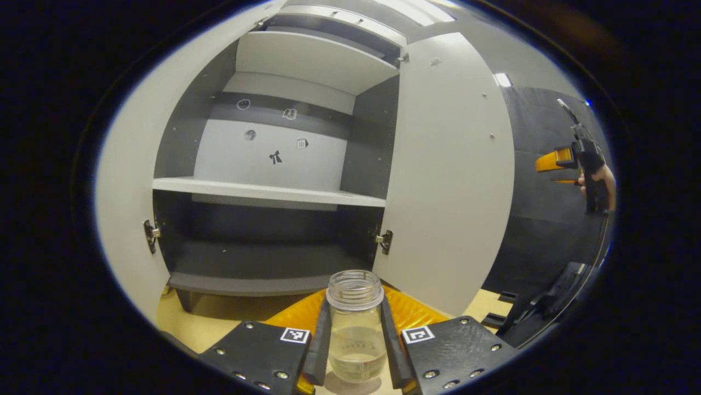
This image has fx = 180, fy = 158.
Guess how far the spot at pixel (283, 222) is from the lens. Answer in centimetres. approx. 54.3 centimetres
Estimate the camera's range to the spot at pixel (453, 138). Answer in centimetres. approx. 25.4 centimetres
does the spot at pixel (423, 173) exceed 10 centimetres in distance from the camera yes
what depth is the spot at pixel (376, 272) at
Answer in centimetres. approx. 39.0 centimetres
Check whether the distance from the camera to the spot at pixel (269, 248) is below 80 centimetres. yes
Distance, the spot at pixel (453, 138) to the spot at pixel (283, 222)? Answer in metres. approx. 0.538 metres
